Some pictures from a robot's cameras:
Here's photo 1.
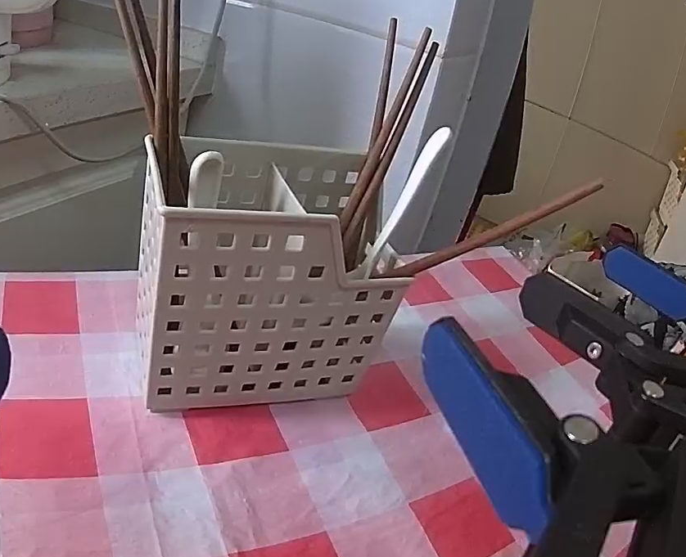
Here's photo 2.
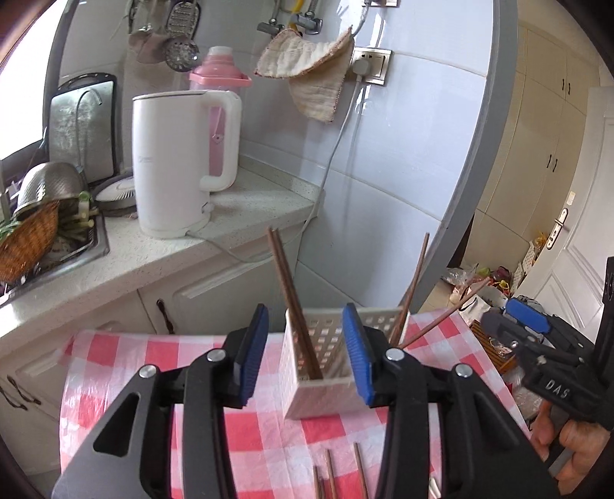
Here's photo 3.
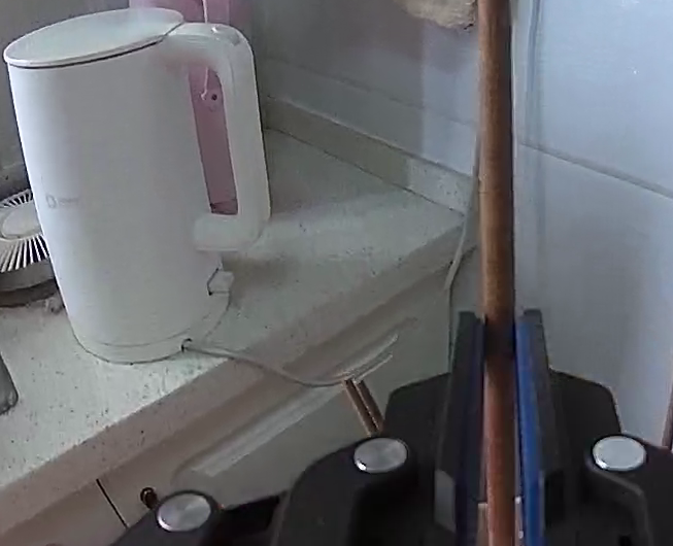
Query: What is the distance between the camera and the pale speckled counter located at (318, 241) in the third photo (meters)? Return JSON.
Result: {"answer_m": 0.637}
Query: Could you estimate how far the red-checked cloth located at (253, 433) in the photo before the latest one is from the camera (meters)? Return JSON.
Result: {"answer_m": 0.232}
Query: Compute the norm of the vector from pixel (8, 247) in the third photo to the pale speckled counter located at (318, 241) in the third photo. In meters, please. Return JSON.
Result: {"answer_m": 0.322}
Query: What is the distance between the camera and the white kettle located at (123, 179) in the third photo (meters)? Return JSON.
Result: {"answer_m": 0.429}
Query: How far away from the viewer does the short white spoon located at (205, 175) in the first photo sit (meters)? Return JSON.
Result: {"answer_m": 0.247}
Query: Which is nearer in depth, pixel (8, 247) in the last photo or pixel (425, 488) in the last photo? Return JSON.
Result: {"answer": "pixel (425, 488) in the last photo"}
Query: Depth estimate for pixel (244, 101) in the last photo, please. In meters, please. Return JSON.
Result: {"answer_m": 0.423}
